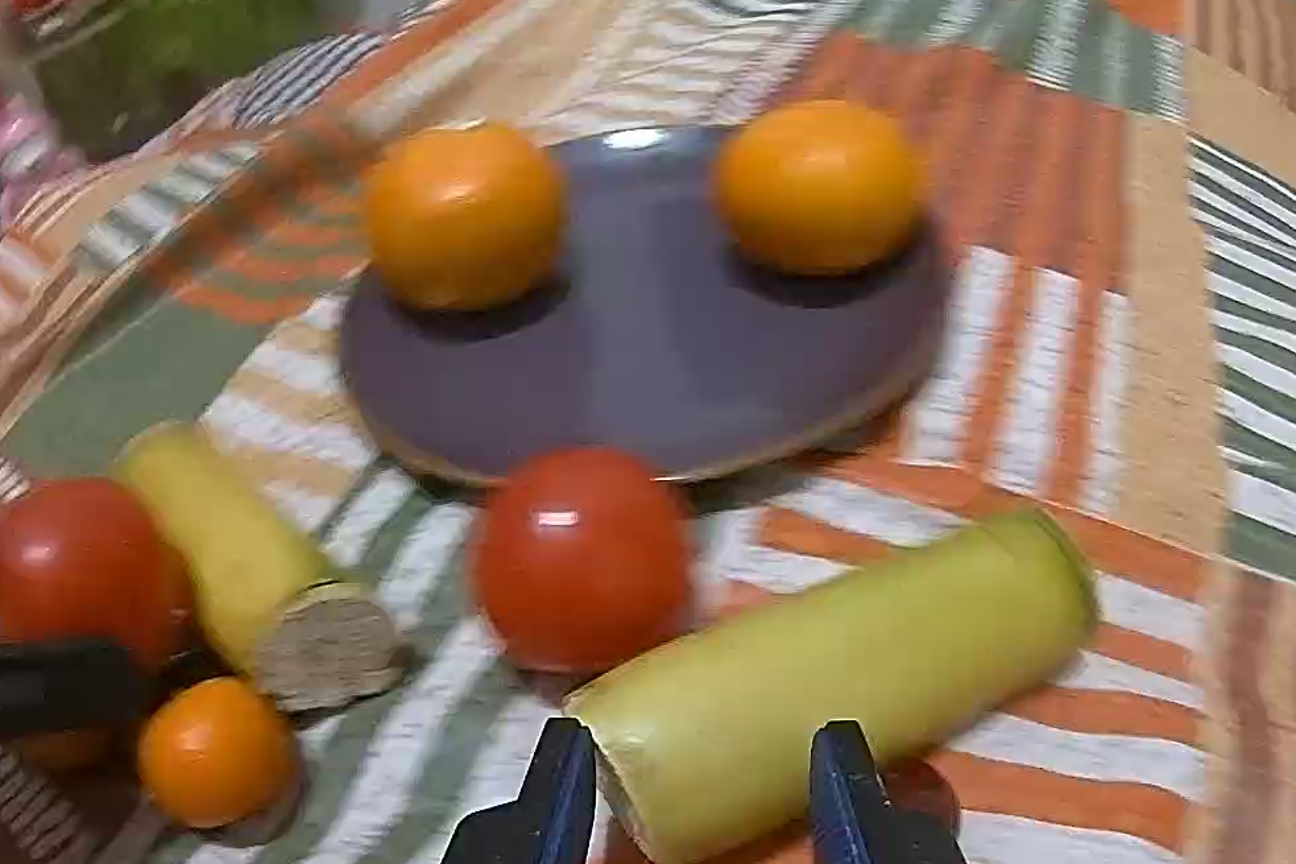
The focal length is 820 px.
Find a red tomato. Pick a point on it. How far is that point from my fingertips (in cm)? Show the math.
Where the fingertips would meet: at (701, 775), depth: about 12.9 cm
Red tomato: at (583, 541), depth: about 15.1 cm
Forward = object depth - fingertip depth = 15.1 - 12.9 = 2.2 cm
Right of the fingertips: about -2.2 cm
Down from the fingertips: about -3.8 cm
Straight-line distance = sqrt(forward^2 + right^2 + down^2) = sqrt(2.2^2 + (-2.2)^2 + (-3.8)^2) = 4.9 cm
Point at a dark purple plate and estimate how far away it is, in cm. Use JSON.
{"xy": [686, 356], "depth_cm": 23.4}
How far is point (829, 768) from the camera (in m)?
0.104
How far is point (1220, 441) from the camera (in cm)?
20.2
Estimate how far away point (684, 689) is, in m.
0.137
